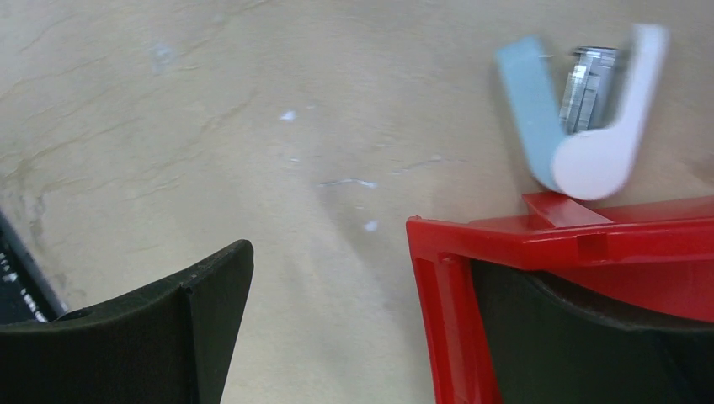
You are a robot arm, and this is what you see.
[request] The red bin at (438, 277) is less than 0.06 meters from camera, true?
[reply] No.
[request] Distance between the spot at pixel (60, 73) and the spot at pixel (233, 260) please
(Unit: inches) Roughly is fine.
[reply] ~8 inches.
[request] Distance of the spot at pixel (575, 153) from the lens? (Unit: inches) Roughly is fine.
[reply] ~5 inches.
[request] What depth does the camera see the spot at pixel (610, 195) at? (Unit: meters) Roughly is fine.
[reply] ~0.16 meters.
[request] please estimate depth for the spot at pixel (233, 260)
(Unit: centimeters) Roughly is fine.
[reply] ~13 centimeters.
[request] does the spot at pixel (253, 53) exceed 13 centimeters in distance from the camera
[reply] Yes.
